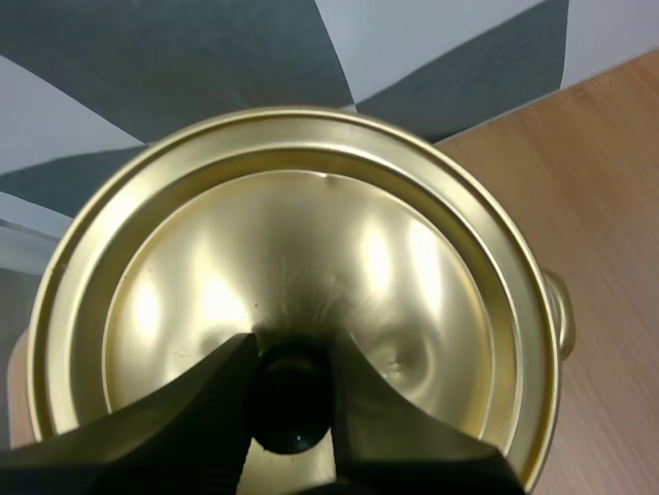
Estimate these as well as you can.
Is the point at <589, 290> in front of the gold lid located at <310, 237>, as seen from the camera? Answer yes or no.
no
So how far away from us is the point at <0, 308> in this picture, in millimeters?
Around 410 mm.
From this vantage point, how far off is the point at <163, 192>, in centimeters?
Roughly 14.5 cm from the viewpoint.
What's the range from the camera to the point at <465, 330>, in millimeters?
Around 148 mm.
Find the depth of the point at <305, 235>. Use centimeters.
It's about 15.1 cm away.
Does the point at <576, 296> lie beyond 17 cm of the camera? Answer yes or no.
yes
